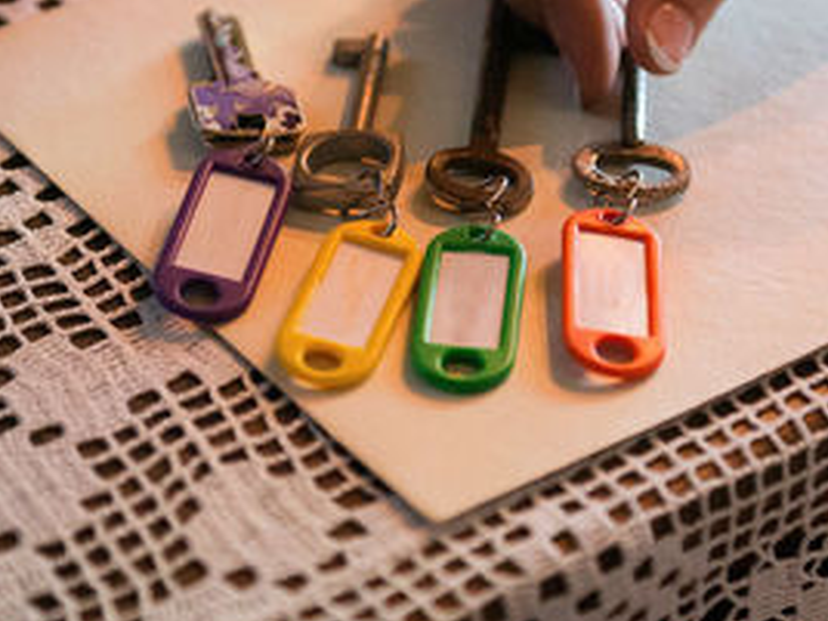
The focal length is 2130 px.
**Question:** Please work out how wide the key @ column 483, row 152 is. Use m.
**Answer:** Around 0.025 m across.

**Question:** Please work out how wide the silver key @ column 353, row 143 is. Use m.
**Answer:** Around 0.024 m across.

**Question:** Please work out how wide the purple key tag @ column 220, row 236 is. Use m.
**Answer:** Around 0.025 m across.

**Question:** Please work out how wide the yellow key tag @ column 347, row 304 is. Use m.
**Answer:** Around 0.024 m across.

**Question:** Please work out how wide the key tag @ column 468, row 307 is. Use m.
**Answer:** Around 0.024 m across.

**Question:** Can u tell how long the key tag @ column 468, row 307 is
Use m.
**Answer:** Somewhere around 0.052 m.

